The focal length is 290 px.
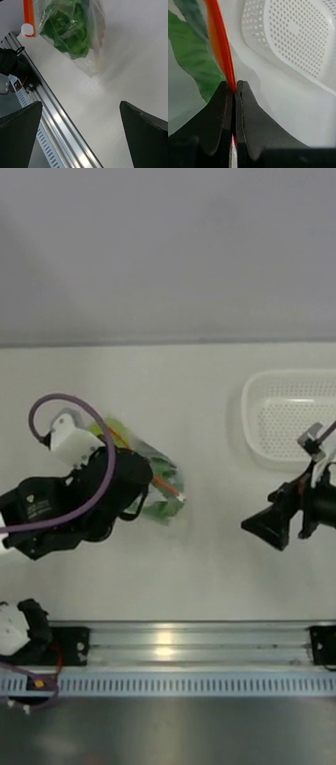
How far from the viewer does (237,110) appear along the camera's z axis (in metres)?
0.10

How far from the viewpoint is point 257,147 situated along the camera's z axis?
0.241ft

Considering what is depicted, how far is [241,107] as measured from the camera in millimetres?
107

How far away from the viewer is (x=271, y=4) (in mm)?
570

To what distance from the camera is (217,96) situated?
4.69 inches

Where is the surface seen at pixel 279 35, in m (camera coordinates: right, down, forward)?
(0.056, -0.102, 0.593)

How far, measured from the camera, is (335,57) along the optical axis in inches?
28.46

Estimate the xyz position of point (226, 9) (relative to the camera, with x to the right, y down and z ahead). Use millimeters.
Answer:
(-45, -130, 493)

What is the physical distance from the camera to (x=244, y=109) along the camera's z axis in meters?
0.10

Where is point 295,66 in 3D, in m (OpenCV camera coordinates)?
(0.073, -0.030, 0.496)

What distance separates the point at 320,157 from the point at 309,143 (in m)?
0.69

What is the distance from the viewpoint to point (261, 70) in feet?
1.85

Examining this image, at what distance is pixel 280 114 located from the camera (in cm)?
61.5

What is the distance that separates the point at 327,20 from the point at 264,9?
13.07 inches
